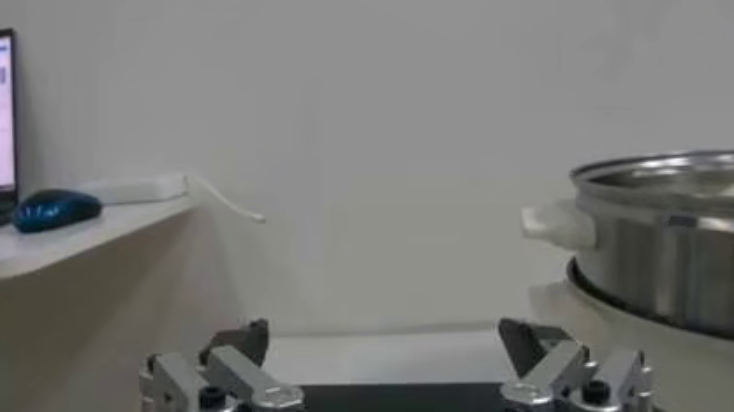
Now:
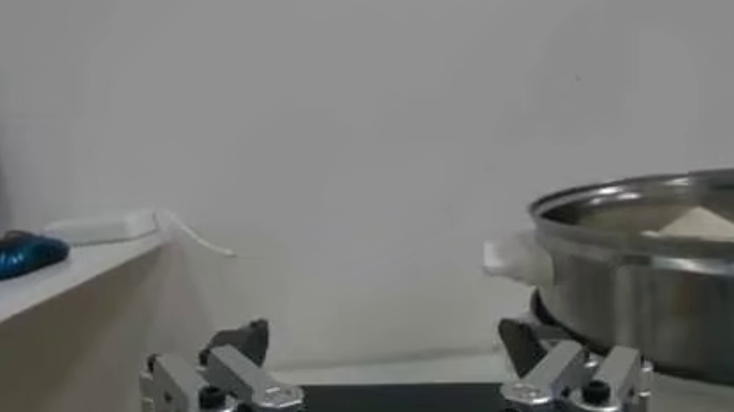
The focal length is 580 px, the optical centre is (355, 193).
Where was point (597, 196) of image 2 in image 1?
[640, 169]
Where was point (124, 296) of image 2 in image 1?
[152, 257]
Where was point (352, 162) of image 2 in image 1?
[383, 131]
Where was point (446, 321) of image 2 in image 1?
[470, 293]
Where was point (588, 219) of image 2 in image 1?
[625, 190]
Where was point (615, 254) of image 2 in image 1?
[661, 215]
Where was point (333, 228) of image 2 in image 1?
[361, 196]
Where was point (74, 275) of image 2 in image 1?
[107, 231]
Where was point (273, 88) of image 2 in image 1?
[306, 54]
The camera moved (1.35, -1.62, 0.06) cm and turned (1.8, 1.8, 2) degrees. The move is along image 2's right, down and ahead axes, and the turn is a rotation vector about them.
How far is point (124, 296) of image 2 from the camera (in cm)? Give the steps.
Match in image 1: (152, 257)
Lens distortion: small
With the camera's turn undone = (152, 257) rotated by (-1.8, -1.8, -2) degrees = (133, 284)
Shift in y = 284 - 296 = -12 px
Pixels from centre = 284 - 193 = 91 px
Depth = (focal length · move down - pixels from centre · move ahead) / shift = (580 · (-1.62) - 91 · 0.06) / (-12) = (-939.6 - 5.46) / (-12) = -945.06 / (-12) = 78.8 cm
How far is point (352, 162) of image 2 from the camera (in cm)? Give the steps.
Match in image 1: (383, 131)
Lens distortion: small
With the camera's turn undone = (383, 131) rotated by (-1.8, -1.8, -2) degrees = (363, 149)
Shift in y = 149 - 162 = -13 px
Pixels from centre = 149 - 193 = -44 px
Depth = (focal length · move down - pixels from centre · move ahead) / shift = (580 · (-1.62) - (-44) · 0.06) / (-13) = (-939.6 - (-2.64)) / (-13) = -936.96 / (-13) = 72.1 cm
